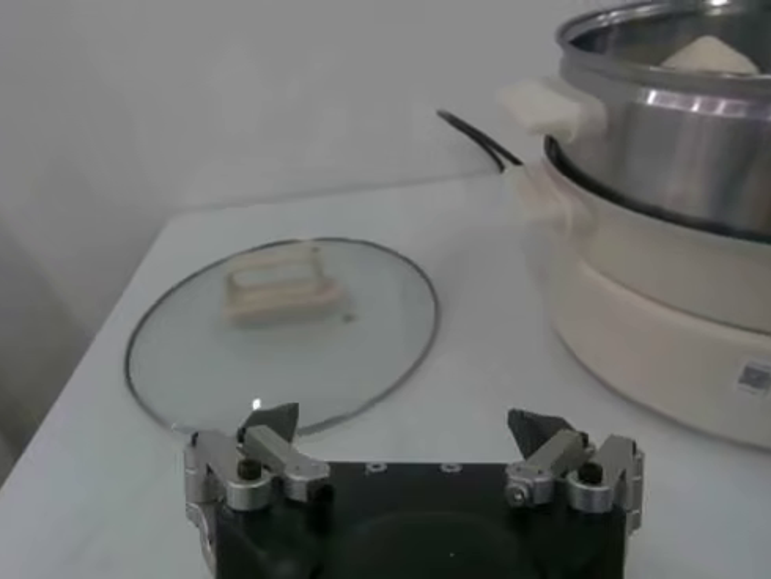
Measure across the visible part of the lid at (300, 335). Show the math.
True size ≈ 27.1 cm
Opposite edges: (132, 335), (435, 335)
Size in the image = 435 − 132 = 303 px
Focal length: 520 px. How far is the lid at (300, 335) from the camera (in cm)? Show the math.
Distance from the camera = focal length × true size ÷ size in the image = 520 × 27.1 ÷ 303 = 46.5 cm
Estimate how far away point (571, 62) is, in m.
0.29
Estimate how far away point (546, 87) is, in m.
0.31
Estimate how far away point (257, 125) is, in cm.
61.7
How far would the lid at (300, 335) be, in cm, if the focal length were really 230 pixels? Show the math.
Distance from the camera = focal length × true size ÷ size in the image = 230 × 27.1 ÷ 303 = 20.6 cm
